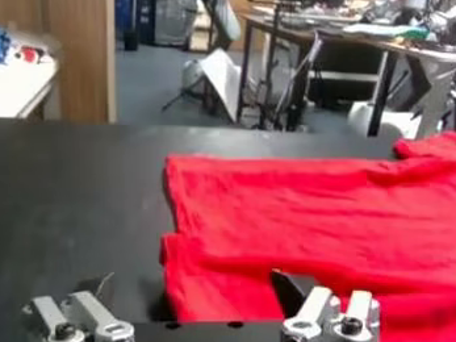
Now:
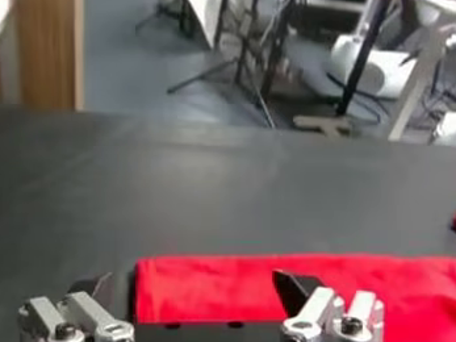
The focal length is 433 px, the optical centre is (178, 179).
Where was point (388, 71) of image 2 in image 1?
[405, 129]
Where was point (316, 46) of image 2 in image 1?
[333, 114]
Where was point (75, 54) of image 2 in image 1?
[109, 107]
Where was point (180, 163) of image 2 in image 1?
[193, 150]
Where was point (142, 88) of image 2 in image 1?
hidden
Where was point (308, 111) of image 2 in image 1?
hidden
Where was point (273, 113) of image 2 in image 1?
hidden
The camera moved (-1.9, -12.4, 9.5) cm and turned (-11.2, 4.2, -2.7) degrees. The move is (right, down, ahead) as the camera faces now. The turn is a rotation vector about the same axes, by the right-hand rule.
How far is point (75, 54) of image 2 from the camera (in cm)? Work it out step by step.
Same point in image 1: (109, 107)
Lens distortion: small
Without the rotation = (109, 107) rotated by (11.2, -4.2, 2.7) degrees = (77, 10)
Disparity in y = 10 - 54 = -44 px
Pixels from centre = 10 - 179 = -169 px
Depth = (focal length × move down - pixels from centre × move ahead) / disparity = (433 × (-12.4) - (-169) × 9.5) / (-44) = (-5369.2 - (-1605.5)) / (-44) = -3763.7 / (-44) = 85.5 cm
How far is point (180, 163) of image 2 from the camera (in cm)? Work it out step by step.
Same point in image 1: (193, 150)
Lens distortion: small
Without the rotation = (193, 150) rotated by (11.2, -4.2, 2.7) degrees = (165, 63)
Disparity in y = 63 - 163 = -100 px
Pixels from centre = 63 - 179 = -116 px
Depth = (focal length × move down - pixels from centre × move ahead) / disparity = (433 × (-12.4) - (-116) × 9.5) / (-100) = (-5369.2 - (-1102)) / (-100) = -4267.2 / (-100) = 42.7 cm
